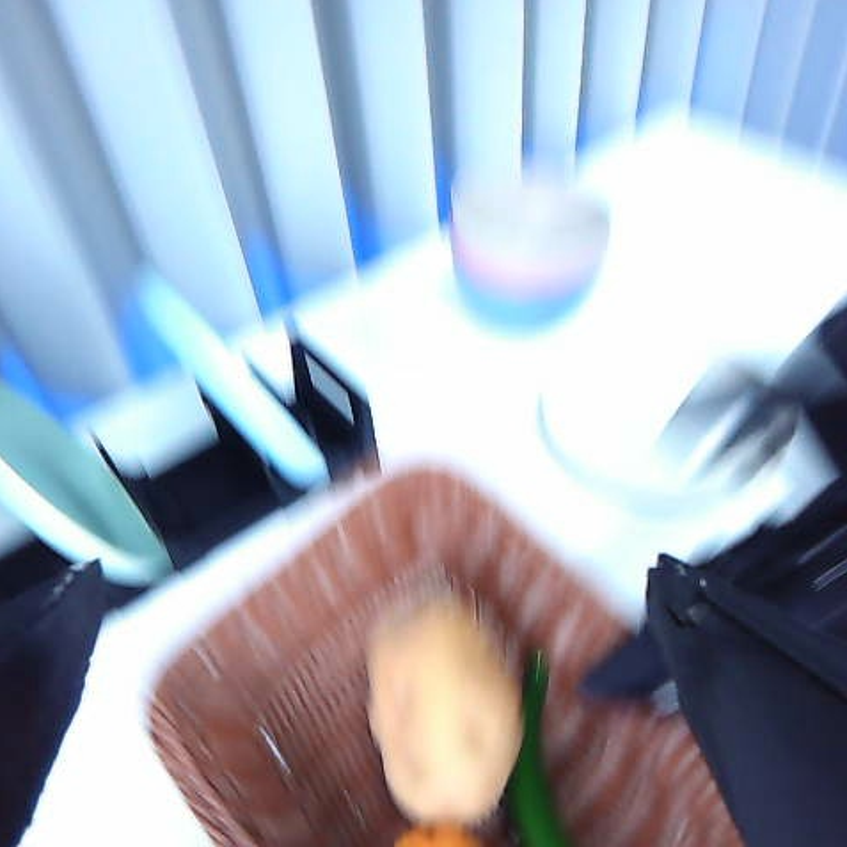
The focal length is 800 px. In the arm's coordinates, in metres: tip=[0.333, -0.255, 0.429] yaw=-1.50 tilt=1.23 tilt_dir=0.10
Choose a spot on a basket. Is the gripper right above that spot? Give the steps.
Basket: pixel (261, 732)
Where the gripper would land: below the image
Gap right in the image ≈ -0.098 m
Gap up in the image ≈ 0.156 m
Image right, in the arm's axes = (cos(yaw), sin(yaw)) = (cos(-1.50), sin(-1.50)) = (0.071, -0.997)
Image up, in the arm's axes = (-sin(yaw), cos(yaw)) = (0.997, 0.071)
Move = gap right × image right + gap up × image up = -0.098 × (0.071, -0.997) + 0.156 × (0.997, 0.071) = (0.149, 0.109) m
New position = tip + move = (0.333, -0.255) + (0.149, 0.109) = (0.482, -0.146) m
Length of the move = √(0.149² + 0.109²) = 0.185 m
Lined up (within 0.02 m)? 0.185 ≥ 0.02, so no
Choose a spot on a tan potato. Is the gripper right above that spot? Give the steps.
Tan potato: pixel (446, 727)
Where the gripper would land: below the image
Gap right in the image ≈ 0.007 m
Gap up in the image ≈ 0.105 m
Image right, in the arm's axes = (cos(yaw), sin(yaw)) = (cos(-1.50), sin(-1.50)) = (0.071, -0.997)
Image up, in the arm's axes = (-sin(yaw), cos(yaw)) = (0.997, 0.071)
Move = gap right × image right + gap up × image up = 0.007 × (0.071, -0.997) + 0.105 × (0.997, 0.071) = (0.105, 0.000) m
New position = tip + move = (0.333, -0.255) + (0.105, 0.000) = (0.438, -0.255) m
Length of the move = √(0.105² + 0.000²) = 0.105 m
Lined up (within 0.02 m)? 0.105 ≥ 0.02, so no
